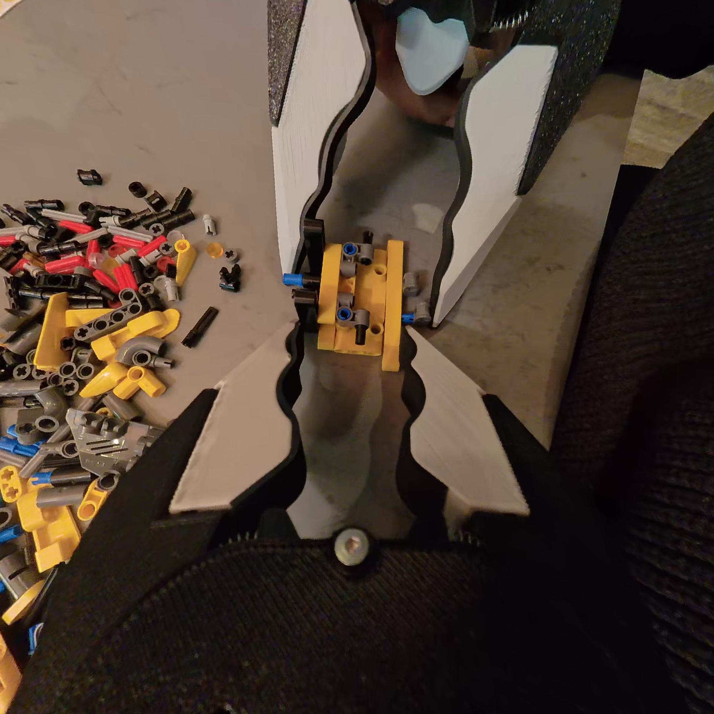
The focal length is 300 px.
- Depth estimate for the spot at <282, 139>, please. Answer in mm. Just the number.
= 115
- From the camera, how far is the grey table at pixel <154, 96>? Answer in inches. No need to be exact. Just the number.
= 7
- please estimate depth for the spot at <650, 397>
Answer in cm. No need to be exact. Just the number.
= 12
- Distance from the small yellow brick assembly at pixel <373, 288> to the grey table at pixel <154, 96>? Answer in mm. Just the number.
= 182
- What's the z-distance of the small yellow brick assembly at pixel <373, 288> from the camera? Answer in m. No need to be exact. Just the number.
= 0.15
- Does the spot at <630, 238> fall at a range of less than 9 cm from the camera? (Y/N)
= N
